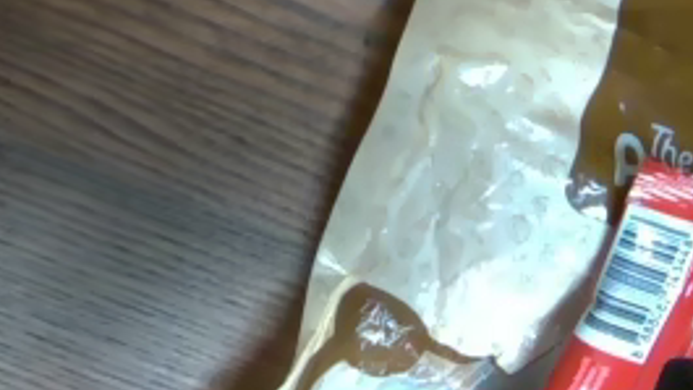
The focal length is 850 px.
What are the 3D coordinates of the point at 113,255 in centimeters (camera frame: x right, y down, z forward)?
(-6.3, 1.6, 22.5)

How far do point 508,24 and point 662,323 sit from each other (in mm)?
73

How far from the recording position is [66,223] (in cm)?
22.1

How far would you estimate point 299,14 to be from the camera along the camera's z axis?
0.207 meters

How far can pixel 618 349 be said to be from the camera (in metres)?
0.202

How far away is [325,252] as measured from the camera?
0.723 ft

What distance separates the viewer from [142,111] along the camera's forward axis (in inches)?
8.34

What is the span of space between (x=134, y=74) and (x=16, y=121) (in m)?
0.034

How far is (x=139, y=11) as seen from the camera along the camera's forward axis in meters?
0.202

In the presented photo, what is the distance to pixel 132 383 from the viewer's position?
0.788 feet

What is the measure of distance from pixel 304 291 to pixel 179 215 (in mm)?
40

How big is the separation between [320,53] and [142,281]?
0.078 metres

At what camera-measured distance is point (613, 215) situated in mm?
203

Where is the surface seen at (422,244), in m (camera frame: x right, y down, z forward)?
(0.017, 0.011, 0.210)

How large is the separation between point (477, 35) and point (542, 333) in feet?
0.234

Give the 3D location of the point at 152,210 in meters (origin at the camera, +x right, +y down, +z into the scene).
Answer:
(-0.051, 0.004, 0.222)

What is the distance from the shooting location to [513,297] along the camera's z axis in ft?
0.685
